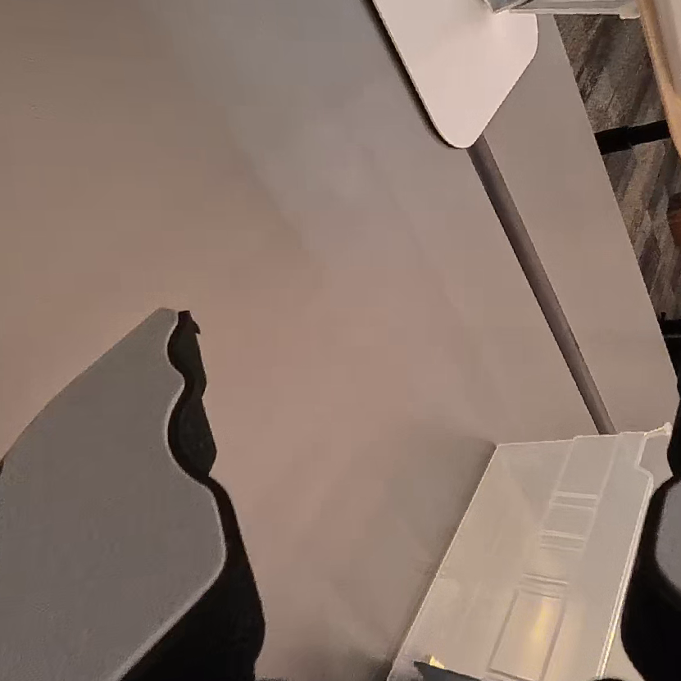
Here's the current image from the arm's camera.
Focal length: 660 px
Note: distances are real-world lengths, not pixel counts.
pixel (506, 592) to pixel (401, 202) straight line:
19.3 cm
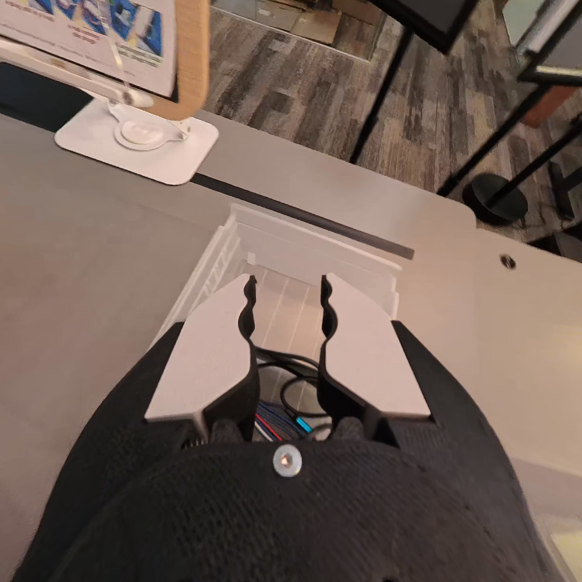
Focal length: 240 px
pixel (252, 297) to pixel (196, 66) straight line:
27.9 cm
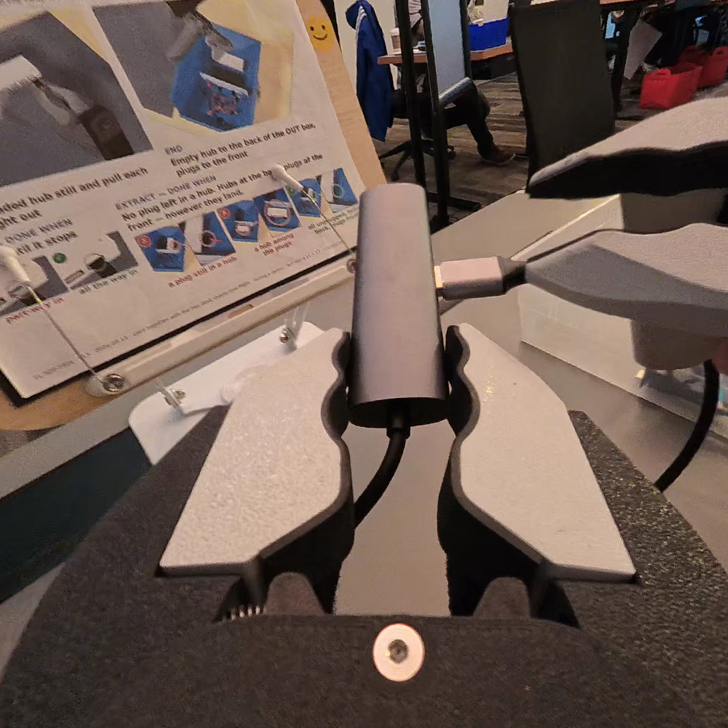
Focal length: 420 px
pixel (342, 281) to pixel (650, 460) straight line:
29.0 cm
